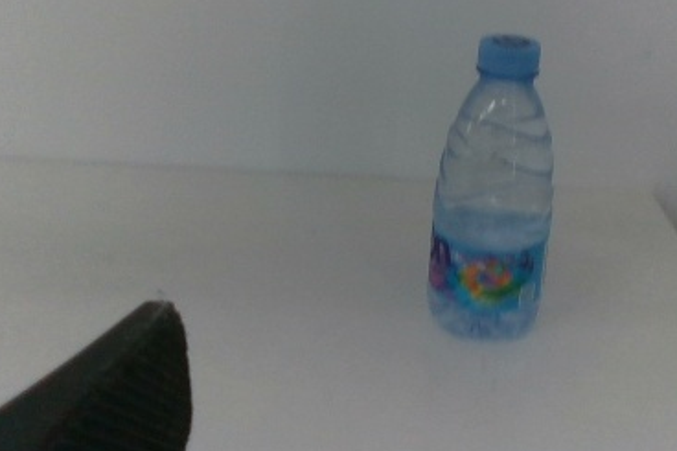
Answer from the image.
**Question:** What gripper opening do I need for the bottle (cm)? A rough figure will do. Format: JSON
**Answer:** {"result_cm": 6}

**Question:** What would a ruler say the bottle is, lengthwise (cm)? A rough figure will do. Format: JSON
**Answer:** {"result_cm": 17}

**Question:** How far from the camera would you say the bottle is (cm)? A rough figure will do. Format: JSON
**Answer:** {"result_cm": 44}

